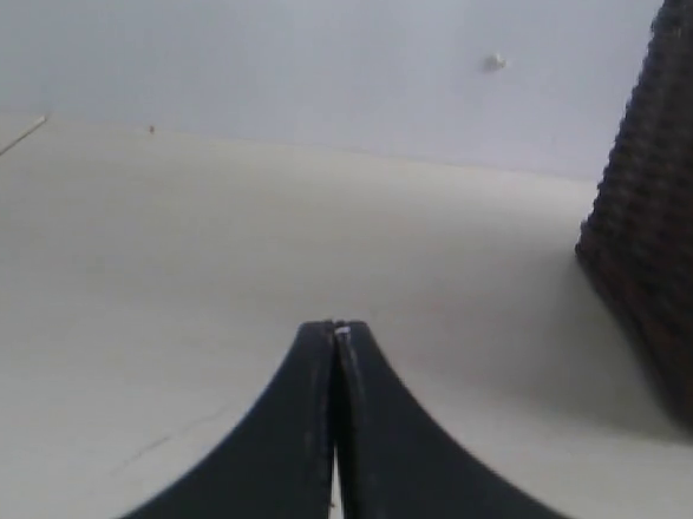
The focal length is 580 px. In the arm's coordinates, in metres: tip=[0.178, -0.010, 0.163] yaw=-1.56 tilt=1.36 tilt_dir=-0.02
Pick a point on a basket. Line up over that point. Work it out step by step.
Basket: pixel (661, 189)
Spot straight below the gripper: below the image
Gap right in the image ≈ 0.249 m
Gap up in the image ≈ 0.277 m
Image right, in the arm's axes = (cos(yaw), sin(yaw)) = (cos(-1.56), sin(-1.56)) = (0.011, -1.000)
Image up, in the arm's axes = (-sin(yaw), cos(yaw)) = (1.000, 0.011)
Move = gap right × image right + gap up × image up = 0.249 × (0.011, -1.000) + 0.277 × (1.000, 0.011) = (0.280, -0.246) m
Goal = tip + move = (0.178, -0.010) + (0.280, -0.246) = (0.458, -0.256) m
Length of the move = √(0.280² + (-0.246)²) = 0.373 m
Lined up before the move (within 0.02 m)? 0.373 ≥ 0.02, so no
